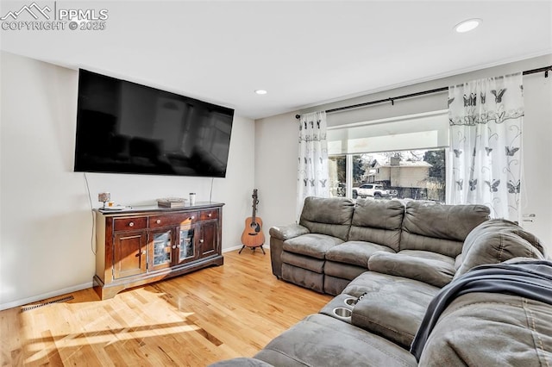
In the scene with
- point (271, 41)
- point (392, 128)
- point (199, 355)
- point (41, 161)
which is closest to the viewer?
point (199, 355)

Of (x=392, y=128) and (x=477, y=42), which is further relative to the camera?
(x=392, y=128)

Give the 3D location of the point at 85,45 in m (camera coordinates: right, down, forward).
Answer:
(-1.67, -1.21, 2.13)

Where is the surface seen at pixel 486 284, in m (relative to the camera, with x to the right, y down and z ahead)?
(0.58, 0.28, 0.68)

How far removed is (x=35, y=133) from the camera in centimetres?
247

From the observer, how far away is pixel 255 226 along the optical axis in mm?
4305

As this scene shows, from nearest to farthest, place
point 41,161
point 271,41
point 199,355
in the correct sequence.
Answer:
1. point 199,355
2. point 271,41
3. point 41,161

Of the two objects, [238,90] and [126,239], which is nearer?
[126,239]

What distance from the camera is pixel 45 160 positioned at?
2521 mm

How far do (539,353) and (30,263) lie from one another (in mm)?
3590

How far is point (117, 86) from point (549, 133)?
4293 mm

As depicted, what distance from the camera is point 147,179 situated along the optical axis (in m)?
3.30

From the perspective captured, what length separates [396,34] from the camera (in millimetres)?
1947

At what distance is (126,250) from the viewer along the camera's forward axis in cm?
267

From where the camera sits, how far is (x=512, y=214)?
2.32 m

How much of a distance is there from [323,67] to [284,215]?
8.16 feet

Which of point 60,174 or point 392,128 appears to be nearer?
point 60,174

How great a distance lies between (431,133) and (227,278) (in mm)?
3068

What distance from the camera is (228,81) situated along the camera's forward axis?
2.94 meters

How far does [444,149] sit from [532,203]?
0.92 m

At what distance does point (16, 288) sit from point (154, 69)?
2.57 metres

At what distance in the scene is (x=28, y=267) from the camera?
2.44 metres

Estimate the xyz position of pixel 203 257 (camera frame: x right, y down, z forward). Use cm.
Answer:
(-100, 103, 339)
